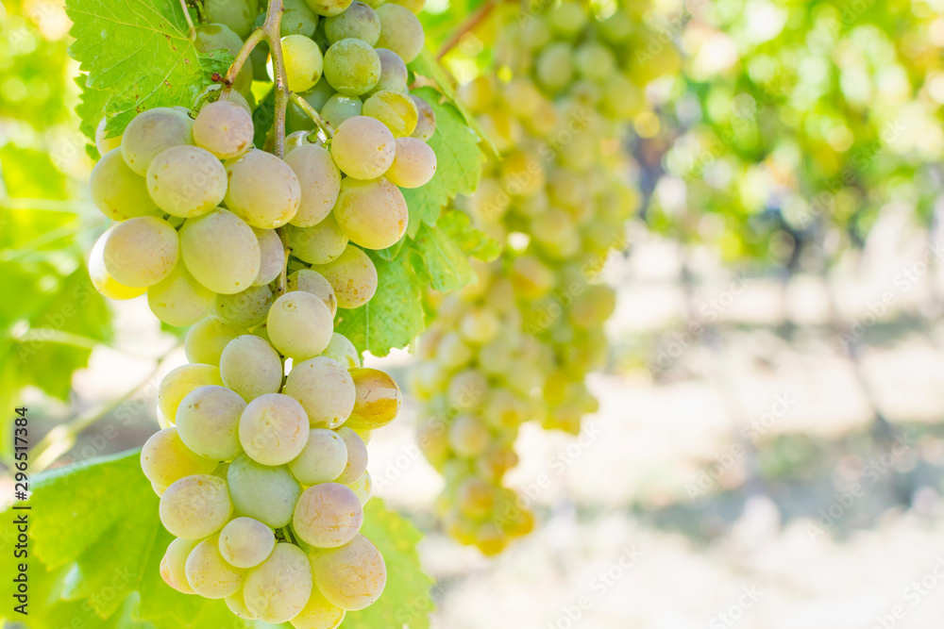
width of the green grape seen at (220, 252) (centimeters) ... 2
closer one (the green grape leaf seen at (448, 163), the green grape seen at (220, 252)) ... green grape
